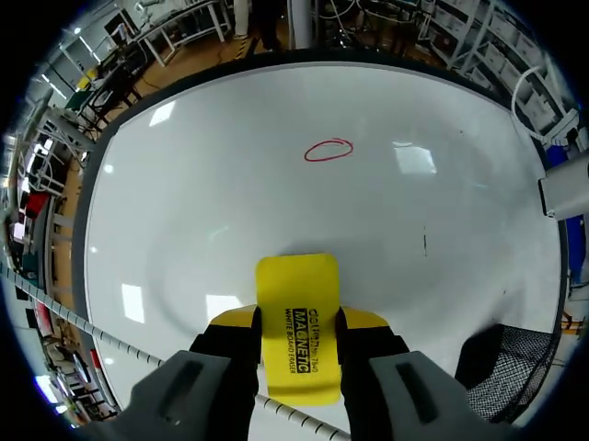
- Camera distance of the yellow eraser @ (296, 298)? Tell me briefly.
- Looking through the camera, the yellow eraser @ (296, 298) is about 0.101 meters away.
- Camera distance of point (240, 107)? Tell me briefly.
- Looking through the camera, point (240, 107) is about 0.178 meters away.
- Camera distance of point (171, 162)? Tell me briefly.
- Looking through the camera, point (171, 162) is about 0.170 meters away.
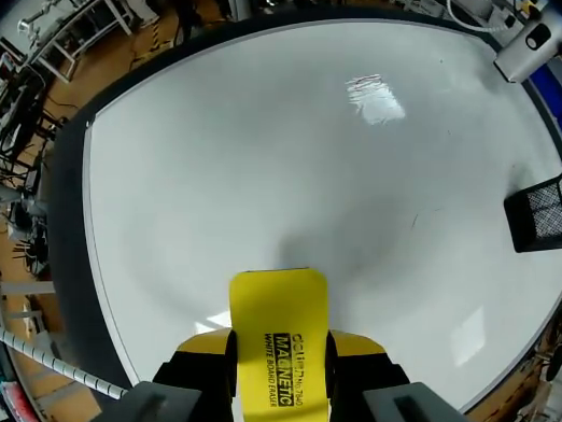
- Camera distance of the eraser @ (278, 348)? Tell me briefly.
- Looking through the camera, the eraser @ (278, 348) is about 0.092 meters away.
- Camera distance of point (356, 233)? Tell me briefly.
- Looking through the camera, point (356, 233) is about 0.187 meters away.
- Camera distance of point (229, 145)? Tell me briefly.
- Looking through the camera, point (229, 145) is about 0.212 meters away.
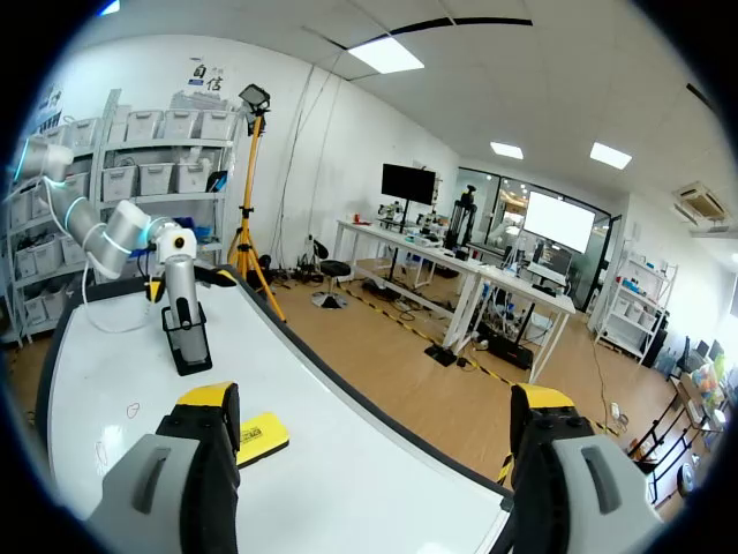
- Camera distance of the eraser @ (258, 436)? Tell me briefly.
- Looking through the camera, the eraser @ (258, 436) is about 0.235 meters away.
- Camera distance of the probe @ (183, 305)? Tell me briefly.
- Looking through the camera, the probe @ (183, 305) is about 0.279 meters away.
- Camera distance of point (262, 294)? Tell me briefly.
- Looking through the camera, point (262, 294) is about 2.064 meters away.
